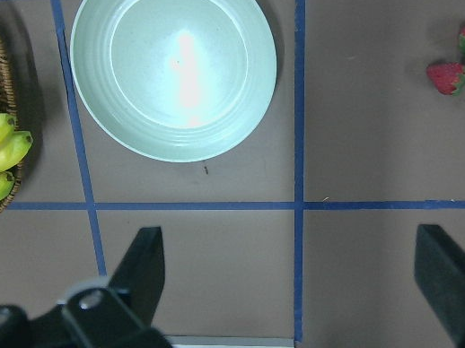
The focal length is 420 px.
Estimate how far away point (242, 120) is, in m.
0.419
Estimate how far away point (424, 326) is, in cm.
51.7
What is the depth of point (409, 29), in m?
0.400
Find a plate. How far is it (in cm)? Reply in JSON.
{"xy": [172, 47], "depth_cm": 41.1}
